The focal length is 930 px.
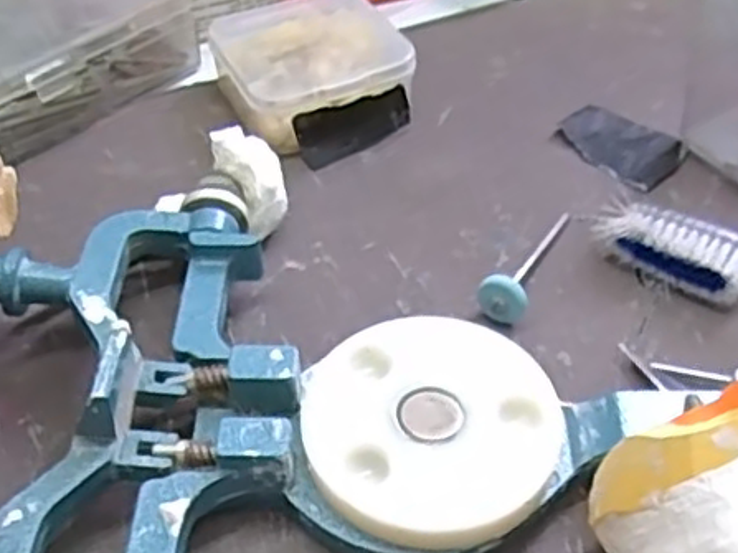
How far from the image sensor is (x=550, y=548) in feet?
0.642

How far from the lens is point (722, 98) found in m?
0.291

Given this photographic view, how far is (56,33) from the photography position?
28.8cm

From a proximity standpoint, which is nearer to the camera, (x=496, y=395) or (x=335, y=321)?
(x=496, y=395)

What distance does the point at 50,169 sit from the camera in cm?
28.6

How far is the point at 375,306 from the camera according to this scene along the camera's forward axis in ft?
0.803

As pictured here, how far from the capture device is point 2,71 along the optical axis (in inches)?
10.75

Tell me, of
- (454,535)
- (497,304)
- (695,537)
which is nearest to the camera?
(695,537)

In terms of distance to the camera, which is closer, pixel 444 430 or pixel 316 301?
pixel 444 430

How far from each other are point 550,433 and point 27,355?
129mm

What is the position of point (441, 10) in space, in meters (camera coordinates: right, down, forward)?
(0.027, -0.101, 0.356)

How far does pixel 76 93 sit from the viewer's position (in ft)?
0.942

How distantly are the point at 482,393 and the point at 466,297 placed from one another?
4.5 cm

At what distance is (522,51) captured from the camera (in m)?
0.330

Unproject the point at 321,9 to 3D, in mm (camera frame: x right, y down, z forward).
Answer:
(-16, -90, 317)

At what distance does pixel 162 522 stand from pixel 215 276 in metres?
0.068

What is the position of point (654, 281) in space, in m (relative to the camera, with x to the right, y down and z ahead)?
(0.075, 0.001, 0.247)

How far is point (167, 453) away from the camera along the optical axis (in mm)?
195

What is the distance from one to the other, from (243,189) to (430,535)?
10.9 cm

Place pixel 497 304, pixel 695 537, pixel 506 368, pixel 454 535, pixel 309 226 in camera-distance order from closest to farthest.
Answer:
pixel 695 537, pixel 454 535, pixel 506 368, pixel 497 304, pixel 309 226

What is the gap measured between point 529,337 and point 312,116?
3.84 inches
